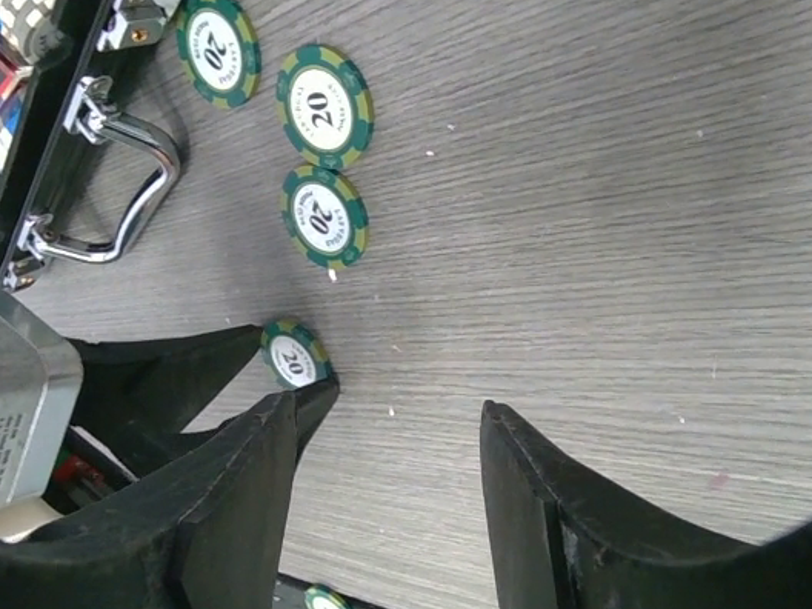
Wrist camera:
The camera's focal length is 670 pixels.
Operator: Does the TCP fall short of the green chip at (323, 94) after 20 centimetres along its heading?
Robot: no
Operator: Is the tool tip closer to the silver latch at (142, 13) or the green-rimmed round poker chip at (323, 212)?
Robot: the green-rimmed round poker chip
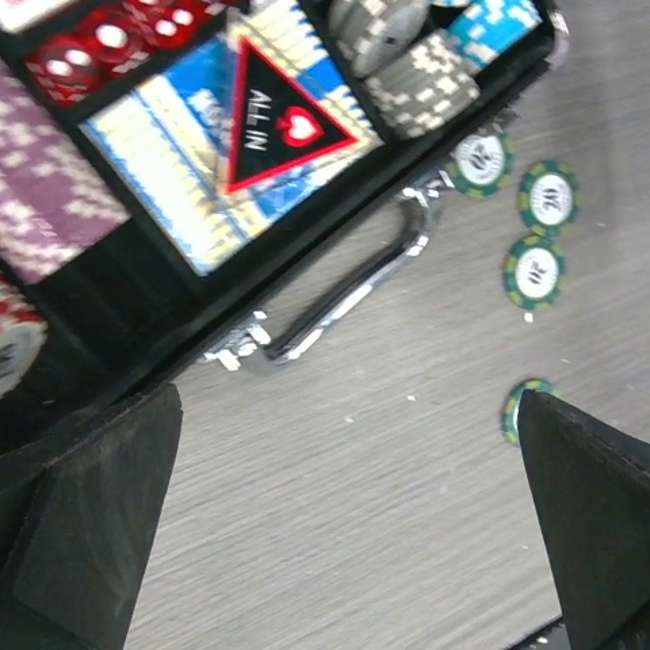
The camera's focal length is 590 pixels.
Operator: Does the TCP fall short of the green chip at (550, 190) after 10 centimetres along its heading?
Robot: yes
